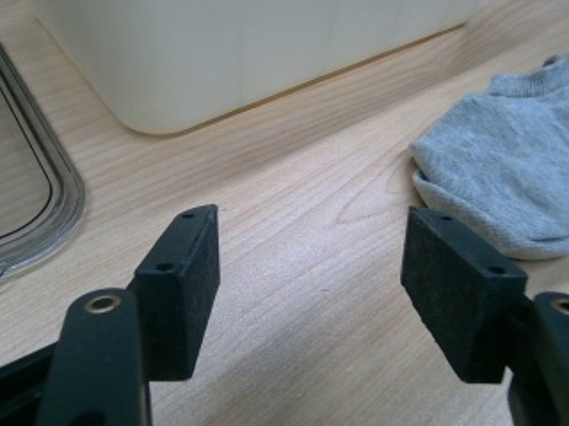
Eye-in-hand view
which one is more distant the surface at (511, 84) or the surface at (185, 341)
The surface at (511, 84)
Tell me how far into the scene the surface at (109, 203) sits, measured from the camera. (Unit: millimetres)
About 159 mm
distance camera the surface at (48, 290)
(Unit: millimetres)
About 132 mm
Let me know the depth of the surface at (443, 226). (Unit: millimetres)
About 89 mm
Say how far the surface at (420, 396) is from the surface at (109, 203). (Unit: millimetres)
About 136 mm
